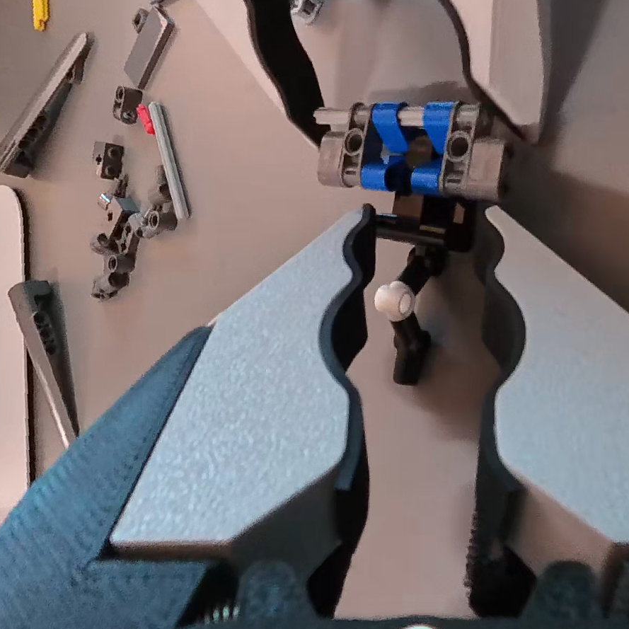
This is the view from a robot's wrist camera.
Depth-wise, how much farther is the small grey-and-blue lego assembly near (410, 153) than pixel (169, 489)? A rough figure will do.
63 millimetres

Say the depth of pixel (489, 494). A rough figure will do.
72 millimetres

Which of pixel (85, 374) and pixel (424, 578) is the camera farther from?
pixel (85, 374)

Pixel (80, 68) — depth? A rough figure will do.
299 millimetres

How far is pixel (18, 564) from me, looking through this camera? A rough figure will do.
70 millimetres

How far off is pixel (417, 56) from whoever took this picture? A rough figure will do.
161 millimetres

